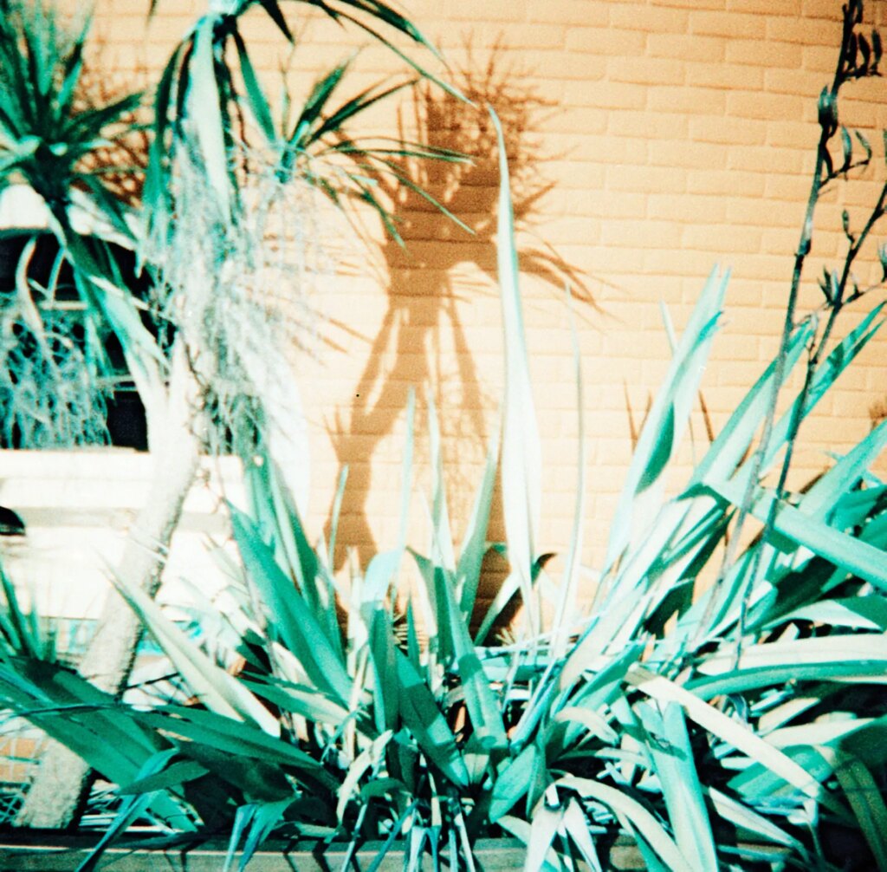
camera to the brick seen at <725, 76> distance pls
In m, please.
2.141
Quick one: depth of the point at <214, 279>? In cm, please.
151.6
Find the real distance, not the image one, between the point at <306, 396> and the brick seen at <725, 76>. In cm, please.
151.8
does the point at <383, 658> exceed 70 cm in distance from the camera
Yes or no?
yes
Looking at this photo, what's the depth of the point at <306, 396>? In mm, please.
2162
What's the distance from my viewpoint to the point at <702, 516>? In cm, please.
168.4
